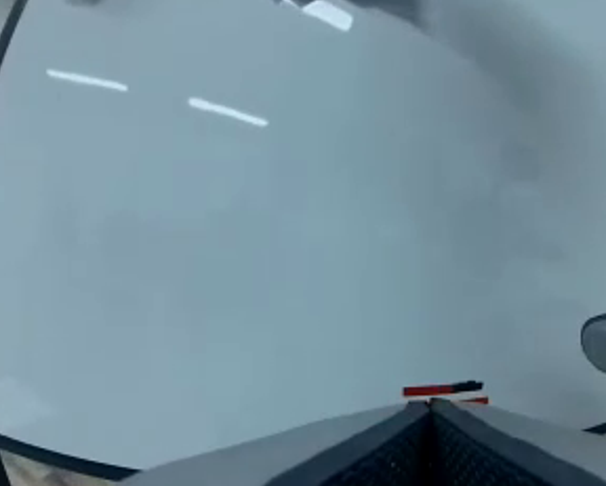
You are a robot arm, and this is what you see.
the spot at (217, 219) distance from lens (meters) = 0.294
viewer distance to the spot at (245, 30) (meters) = 0.290
the marker at (440, 390) z-depth (meters) = 0.292
